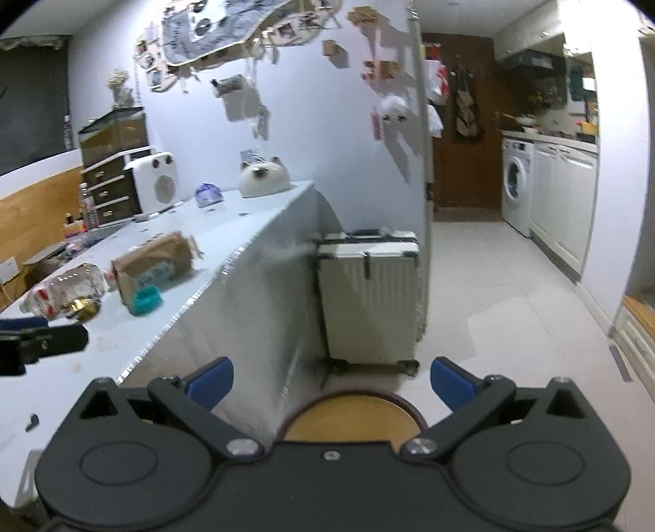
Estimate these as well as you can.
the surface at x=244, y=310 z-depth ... 52cm.
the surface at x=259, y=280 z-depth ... 59cm.
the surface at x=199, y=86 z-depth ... 95cm.
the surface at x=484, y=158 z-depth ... 264cm.
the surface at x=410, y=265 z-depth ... 95cm.
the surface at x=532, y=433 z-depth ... 5cm.
